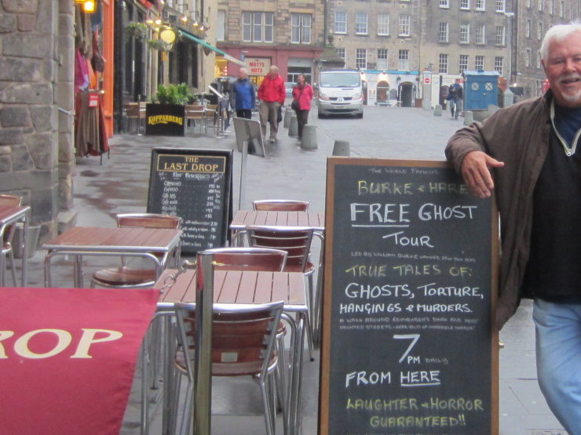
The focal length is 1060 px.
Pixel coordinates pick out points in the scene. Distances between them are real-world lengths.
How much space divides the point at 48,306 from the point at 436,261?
179cm

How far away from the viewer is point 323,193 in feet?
44.8

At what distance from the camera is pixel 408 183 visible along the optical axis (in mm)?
3916

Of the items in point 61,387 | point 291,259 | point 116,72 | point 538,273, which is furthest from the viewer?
point 116,72

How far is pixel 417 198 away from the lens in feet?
12.8

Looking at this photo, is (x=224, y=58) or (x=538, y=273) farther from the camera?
(x=224, y=58)

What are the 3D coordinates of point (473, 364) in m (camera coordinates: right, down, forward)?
(0.69, 0.56, 3.94)

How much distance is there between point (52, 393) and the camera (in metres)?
2.27

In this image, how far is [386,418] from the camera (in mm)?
3941

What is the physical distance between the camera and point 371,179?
13.0 ft

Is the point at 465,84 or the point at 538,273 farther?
the point at 465,84

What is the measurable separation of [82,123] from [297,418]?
1115 centimetres

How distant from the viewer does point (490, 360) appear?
12.9 ft

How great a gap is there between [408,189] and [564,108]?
69 cm

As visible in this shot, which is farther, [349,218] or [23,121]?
[23,121]

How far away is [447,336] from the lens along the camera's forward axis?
3935 millimetres

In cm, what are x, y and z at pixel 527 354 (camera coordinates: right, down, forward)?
(142, 82, 625)

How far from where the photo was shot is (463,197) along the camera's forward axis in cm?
387

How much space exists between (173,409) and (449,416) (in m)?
1.32

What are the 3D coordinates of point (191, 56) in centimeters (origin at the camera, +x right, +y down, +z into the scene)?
(-356, -586, 3899)

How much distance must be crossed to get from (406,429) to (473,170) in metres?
1.08

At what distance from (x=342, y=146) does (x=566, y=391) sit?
1473 cm

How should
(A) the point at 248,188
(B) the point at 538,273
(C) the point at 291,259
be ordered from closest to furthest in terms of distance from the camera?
1. (B) the point at 538,273
2. (C) the point at 291,259
3. (A) the point at 248,188
